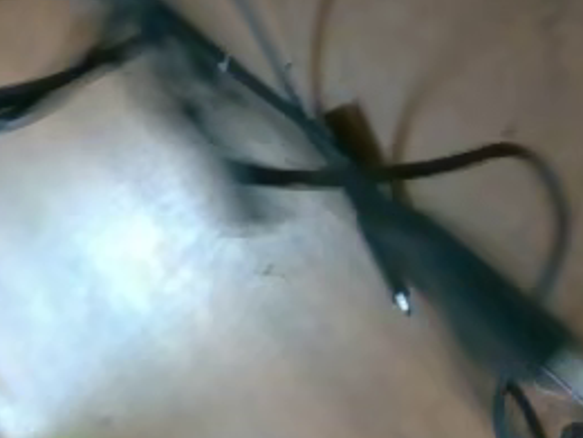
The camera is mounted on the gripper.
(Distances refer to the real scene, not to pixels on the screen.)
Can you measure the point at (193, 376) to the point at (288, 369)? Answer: Roughly 2.4 inches.
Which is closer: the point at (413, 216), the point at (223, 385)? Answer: The point at (413, 216).
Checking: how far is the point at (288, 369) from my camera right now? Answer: Roughly 12.4 inches.
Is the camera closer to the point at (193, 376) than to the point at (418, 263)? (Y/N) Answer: N.
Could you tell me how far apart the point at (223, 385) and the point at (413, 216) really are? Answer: Roughly 5.1 inches.
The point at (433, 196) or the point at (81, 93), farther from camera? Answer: The point at (81, 93).
